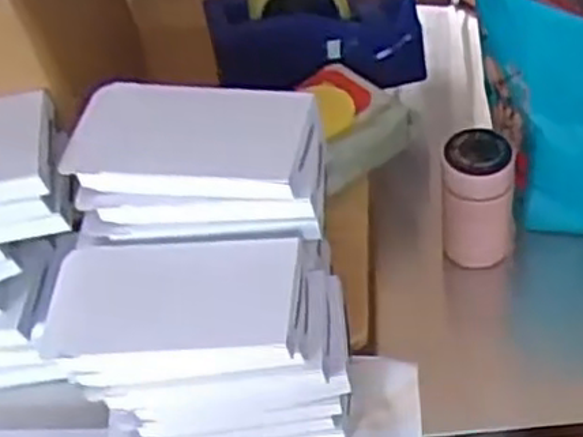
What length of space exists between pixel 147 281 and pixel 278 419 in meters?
0.13

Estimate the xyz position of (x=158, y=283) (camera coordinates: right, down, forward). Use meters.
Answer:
(-0.082, 0.044, 0.593)

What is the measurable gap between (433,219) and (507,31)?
29.4 cm

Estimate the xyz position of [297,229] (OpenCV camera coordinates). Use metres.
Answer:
(0.006, 0.008, 0.607)

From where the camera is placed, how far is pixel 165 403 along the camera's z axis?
59.6cm

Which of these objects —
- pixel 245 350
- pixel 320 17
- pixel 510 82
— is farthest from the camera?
pixel 320 17

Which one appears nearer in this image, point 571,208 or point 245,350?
point 245,350

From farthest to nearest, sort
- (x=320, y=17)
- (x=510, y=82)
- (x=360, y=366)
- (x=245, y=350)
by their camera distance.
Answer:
(x=320, y=17)
(x=510, y=82)
(x=360, y=366)
(x=245, y=350)

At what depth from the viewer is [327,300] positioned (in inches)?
24.17

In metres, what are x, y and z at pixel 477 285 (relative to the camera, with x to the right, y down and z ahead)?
(0.193, 0.069, 0.881)

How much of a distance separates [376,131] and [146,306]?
31.7 centimetres

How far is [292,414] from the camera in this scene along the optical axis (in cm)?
62.3

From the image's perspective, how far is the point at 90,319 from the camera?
0.58m

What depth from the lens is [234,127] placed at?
66.5 cm

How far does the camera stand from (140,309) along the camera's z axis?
0.58 meters

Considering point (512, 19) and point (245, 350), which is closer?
point (245, 350)

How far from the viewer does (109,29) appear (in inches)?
35.46

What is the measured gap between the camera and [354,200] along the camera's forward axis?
812 millimetres

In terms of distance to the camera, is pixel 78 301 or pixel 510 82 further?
pixel 510 82

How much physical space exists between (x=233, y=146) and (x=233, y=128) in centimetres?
1.6

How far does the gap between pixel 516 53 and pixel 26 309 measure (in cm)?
43.4

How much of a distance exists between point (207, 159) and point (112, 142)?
68 millimetres

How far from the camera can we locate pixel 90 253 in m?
0.62
